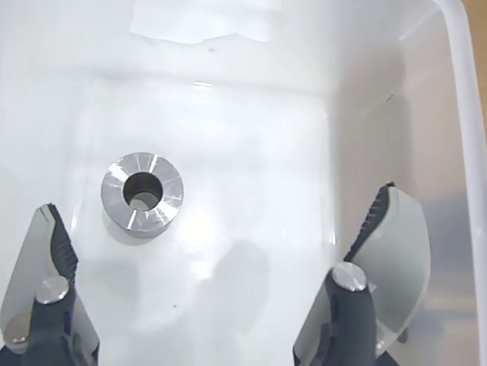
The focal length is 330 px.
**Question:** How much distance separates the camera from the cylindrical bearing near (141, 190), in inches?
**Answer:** Estimated at 6.3 in.

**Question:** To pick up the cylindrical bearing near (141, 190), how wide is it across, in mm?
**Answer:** Around 38 mm, I'd say.

